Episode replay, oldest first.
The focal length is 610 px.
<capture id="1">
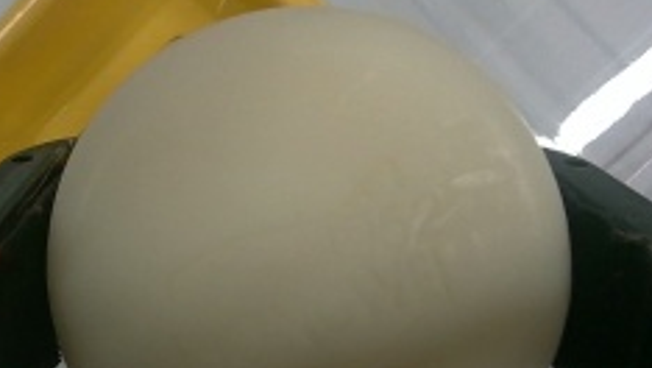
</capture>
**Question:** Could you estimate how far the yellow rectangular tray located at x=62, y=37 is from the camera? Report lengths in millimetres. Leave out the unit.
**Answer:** 133

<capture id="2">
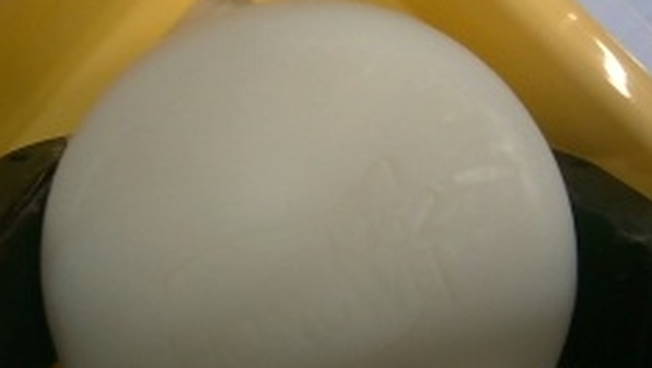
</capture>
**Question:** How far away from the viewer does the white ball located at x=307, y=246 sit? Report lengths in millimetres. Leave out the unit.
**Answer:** 67

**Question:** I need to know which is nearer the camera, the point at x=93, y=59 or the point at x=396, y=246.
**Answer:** point at x=396, y=246

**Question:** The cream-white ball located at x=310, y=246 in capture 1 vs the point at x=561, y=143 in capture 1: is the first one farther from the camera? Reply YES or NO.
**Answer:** NO.

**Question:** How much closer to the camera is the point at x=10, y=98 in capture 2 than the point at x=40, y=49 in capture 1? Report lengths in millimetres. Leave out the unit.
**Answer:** 37

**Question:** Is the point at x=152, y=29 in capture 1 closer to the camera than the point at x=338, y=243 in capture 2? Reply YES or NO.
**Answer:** NO.

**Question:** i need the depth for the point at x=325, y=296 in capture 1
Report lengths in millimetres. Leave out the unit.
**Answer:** 69

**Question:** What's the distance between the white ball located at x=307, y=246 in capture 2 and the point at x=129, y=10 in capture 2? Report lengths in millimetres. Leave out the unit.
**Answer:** 56

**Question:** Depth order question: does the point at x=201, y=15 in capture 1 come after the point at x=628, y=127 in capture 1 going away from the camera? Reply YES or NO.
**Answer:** NO.

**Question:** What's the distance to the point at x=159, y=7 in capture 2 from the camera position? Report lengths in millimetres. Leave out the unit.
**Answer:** 98

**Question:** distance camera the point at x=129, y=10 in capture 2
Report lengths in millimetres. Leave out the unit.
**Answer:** 97

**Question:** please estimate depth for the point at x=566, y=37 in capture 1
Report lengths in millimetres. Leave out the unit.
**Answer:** 167

